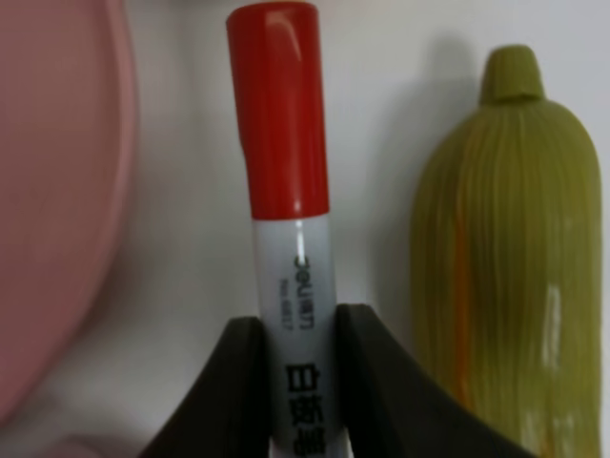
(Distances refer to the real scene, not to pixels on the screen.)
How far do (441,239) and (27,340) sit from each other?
12.4cm

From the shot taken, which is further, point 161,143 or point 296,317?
point 161,143

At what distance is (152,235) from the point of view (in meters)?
0.175

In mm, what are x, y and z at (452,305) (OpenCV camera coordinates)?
(34, 17, 133)

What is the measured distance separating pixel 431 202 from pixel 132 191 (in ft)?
0.296

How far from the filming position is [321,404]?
0.109 meters

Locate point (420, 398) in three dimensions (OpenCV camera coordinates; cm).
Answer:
(1.6, 2.3, 8.0)

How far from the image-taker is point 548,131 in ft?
0.422

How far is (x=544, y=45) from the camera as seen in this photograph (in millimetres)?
168

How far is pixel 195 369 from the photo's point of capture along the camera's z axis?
6.80 inches

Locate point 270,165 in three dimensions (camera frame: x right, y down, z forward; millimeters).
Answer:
(-6, -12, 103)

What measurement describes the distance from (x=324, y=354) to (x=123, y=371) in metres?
0.088

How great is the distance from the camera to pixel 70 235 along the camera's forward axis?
0.173 metres

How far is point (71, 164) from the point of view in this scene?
0.174m

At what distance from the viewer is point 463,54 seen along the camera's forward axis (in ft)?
0.560

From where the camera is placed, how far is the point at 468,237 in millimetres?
128

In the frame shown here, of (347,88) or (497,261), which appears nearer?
(497,261)

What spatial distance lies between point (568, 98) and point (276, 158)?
108 millimetres

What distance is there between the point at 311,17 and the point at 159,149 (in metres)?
0.088

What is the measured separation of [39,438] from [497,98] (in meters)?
0.160

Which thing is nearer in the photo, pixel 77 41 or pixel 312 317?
pixel 312 317
